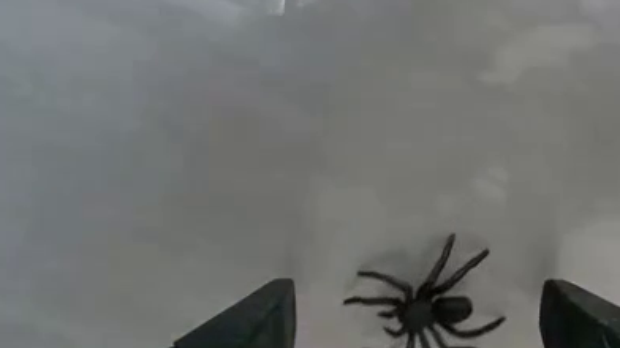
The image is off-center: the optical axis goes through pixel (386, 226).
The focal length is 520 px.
> Determine the 3D coordinates of the black spider in the camera frame, defined as x right, y down, z forward, and express them in cm.
0.9, 1.9, 11.0
